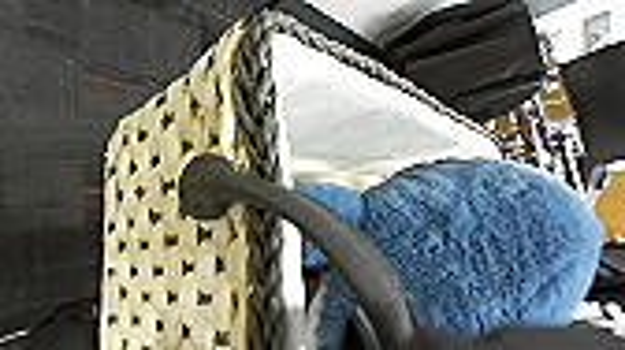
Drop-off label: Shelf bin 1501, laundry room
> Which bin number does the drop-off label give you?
Bin 1501
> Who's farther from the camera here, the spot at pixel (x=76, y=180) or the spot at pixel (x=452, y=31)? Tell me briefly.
Farther: the spot at pixel (x=452, y=31)
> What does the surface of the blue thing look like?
Fluffy, like plush or fur
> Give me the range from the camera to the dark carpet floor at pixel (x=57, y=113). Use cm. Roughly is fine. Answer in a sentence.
It's roughly 85 centimeters from the lens.
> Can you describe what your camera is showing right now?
A light woven basket with a white lining and a dark handle is seen close up, with fluffy blue material at its opening and a dark floor on the left.
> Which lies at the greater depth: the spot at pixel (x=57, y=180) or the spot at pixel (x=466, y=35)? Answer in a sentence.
The spot at pixel (x=466, y=35) is deeper.
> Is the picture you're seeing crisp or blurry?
Somewhat blurry
